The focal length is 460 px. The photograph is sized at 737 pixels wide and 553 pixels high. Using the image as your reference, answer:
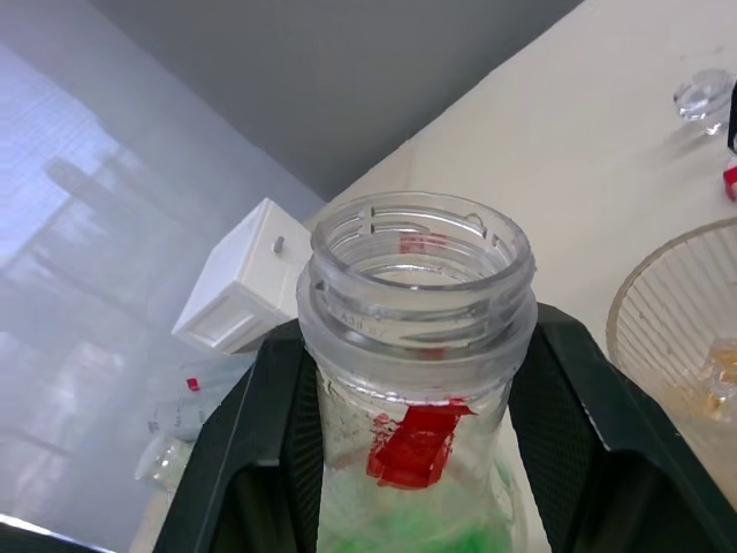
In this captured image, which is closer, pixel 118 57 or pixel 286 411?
pixel 286 411

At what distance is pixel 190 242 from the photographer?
2.903ft

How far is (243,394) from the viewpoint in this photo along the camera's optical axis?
0.212 feet

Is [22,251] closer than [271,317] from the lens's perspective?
No

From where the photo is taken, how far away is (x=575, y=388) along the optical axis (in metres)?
0.062

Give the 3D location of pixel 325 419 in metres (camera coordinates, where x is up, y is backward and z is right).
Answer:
(-0.024, -0.075, -0.007)

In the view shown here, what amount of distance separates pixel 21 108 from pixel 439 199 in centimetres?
93.8

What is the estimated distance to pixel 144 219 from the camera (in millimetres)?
838

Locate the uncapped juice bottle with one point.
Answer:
(417,347)

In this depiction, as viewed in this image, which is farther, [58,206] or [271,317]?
[58,206]

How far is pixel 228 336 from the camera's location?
52.5 cm

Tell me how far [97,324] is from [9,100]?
1.329 feet

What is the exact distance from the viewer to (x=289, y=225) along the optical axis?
564 mm

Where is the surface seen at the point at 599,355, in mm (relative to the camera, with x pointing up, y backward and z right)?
(-12, -67, 34)

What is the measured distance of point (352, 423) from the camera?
70mm

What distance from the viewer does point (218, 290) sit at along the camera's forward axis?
0.494 m

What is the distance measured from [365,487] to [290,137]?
0.834m

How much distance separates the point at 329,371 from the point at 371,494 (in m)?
0.027
